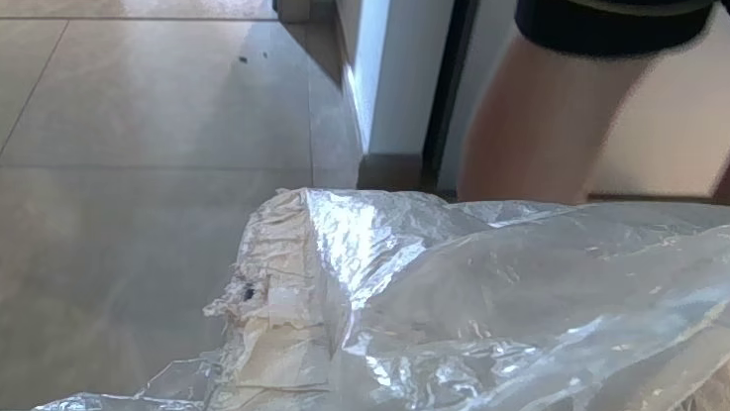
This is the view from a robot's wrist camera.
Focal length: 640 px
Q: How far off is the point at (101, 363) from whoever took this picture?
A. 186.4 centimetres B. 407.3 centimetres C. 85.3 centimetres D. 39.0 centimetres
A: C.
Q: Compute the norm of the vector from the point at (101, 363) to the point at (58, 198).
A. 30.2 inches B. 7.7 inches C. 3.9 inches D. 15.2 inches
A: D.
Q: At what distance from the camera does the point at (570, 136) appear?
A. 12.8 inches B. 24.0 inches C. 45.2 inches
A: B.
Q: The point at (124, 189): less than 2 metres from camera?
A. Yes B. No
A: A.
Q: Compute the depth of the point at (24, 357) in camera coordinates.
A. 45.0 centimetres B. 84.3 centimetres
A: B.
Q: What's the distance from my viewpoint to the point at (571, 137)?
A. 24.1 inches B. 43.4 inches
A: A.
